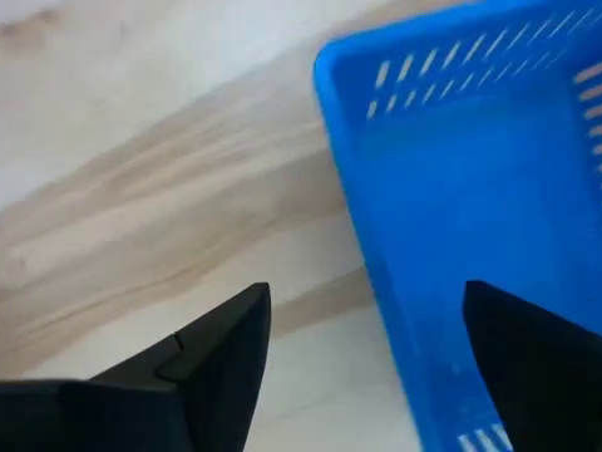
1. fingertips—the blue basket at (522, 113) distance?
About 11.0cm.
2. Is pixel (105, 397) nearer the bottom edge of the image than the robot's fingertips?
Yes.
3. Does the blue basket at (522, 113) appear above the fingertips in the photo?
Yes.
